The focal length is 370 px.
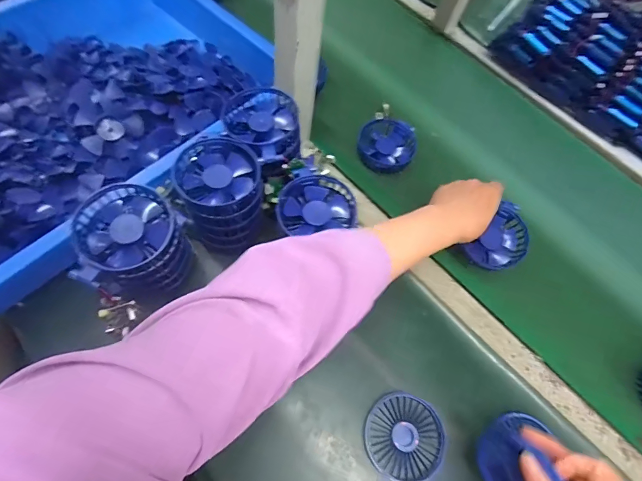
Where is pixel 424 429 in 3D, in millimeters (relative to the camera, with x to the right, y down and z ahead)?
(118, 214, 419)

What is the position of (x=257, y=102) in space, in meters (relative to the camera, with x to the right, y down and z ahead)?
(-0.080, -0.172, 0.459)

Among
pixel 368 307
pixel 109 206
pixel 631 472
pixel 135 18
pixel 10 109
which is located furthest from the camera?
pixel 135 18

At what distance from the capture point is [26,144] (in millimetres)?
473

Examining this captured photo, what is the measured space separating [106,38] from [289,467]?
690 mm

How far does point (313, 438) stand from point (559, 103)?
689 millimetres

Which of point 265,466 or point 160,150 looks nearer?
point 265,466

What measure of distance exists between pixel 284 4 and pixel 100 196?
0.27m

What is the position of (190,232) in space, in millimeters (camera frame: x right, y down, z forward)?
(-163, -11, 463)

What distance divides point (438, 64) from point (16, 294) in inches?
29.63

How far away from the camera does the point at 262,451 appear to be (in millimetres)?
393

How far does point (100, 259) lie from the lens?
36.0 centimetres

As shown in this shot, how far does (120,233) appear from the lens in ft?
1.20

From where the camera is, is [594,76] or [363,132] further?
[594,76]

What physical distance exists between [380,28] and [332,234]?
0.56 m

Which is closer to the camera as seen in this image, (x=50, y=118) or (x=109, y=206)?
(x=109, y=206)

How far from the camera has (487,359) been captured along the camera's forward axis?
443mm

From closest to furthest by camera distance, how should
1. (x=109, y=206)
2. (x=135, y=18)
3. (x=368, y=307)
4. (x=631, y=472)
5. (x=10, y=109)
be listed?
(x=368, y=307) < (x=109, y=206) < (x=631, y=472) < (x=10, y=109) < (x=135, y=18)

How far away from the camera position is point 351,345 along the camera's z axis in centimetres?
45.7

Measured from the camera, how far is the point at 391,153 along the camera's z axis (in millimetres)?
572

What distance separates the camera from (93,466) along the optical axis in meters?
0.14

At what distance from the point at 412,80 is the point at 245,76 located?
32.4 centimetres

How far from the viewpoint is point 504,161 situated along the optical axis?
0.68 meters
